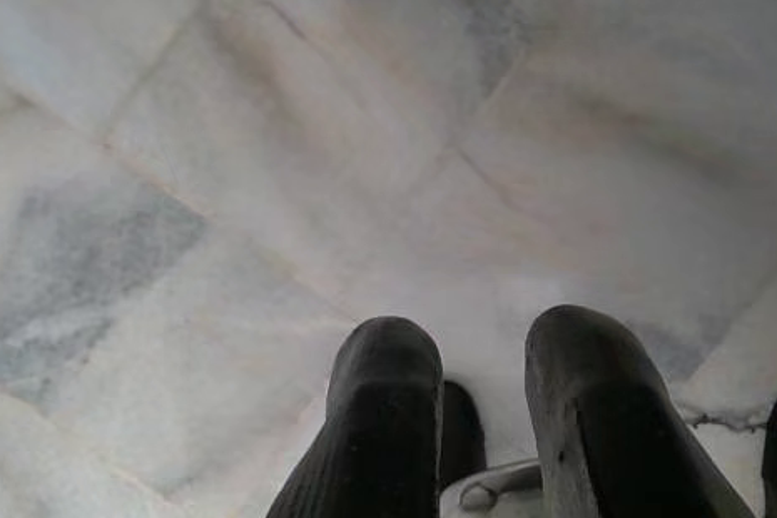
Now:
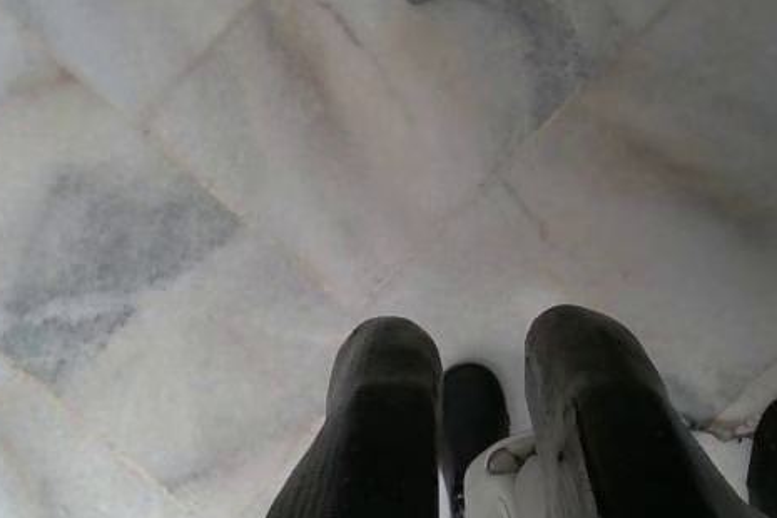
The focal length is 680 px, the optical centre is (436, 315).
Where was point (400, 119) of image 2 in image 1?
[351, 104]
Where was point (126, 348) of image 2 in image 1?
[108, 360]
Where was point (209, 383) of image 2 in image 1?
[193, 385]
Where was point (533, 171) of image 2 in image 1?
[489, 138]
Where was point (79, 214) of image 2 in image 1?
[49, 234]
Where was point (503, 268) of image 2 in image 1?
[471, 237]
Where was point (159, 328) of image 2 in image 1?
[138, 337]
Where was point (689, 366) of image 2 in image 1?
[668, 313]
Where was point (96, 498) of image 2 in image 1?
[93, 514]
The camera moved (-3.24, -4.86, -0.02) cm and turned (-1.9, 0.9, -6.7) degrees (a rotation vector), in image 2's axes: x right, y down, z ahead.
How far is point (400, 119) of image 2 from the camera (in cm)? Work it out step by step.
In image 1: (351, 104)
Lens distortion: small
Without the rotation = (351, 104) rotated by (1.9, -0.9, 6.7) degrees = (366, 69)
Parallax in y = 69 - 119 = -50 px
Pixels from centre = 69 - 315 = -246 px
Depth = (focal length · move down - pixels from centre · move ahead) / parallax = (680 · (-4.86) - (-246) · (-0.02)) / (-50) = (-3304.8 - 4.92) / (-50) = -3309.72 / (-50) = 66.2 cm
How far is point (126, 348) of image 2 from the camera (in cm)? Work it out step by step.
In image 1: (108, 360)
Lens distortion: small
Without the rotation = (108, 360) rotated by (1.9, -0.9, 6.7) degrees = (93, 298)
Parallax in y = 298 - 348 = -50 px
Pixels from centre = 298 - 315 = -17 px
Depth = (focal length · move down - pixels from centre · move ahead) / parallax = (680 · (-4.86) - (-17) · (-0.02)) / (-50) = (-3304.8 - 0.34) / (-50) = -3305.14 / (-50) = 66.1 cm
